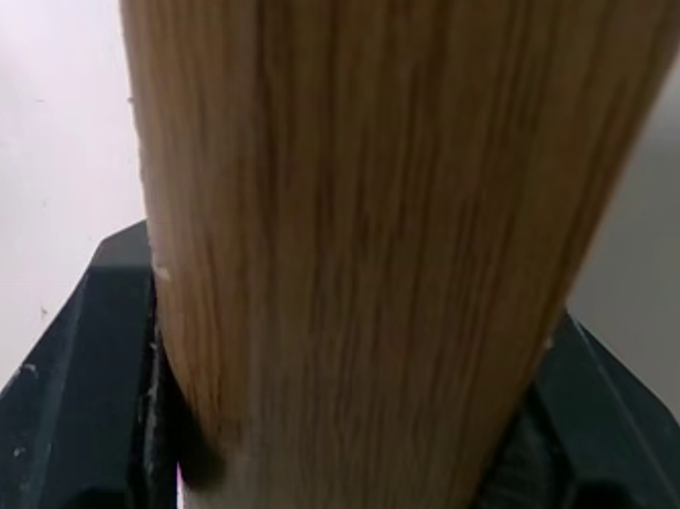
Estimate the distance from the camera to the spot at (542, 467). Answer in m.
0.064 meters
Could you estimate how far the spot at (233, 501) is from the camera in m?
0.075 meters
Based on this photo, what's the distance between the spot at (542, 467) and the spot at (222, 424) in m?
0.024 meters
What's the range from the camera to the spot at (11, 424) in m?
0.059 meters
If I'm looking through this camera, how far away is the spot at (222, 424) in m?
0.066 meters
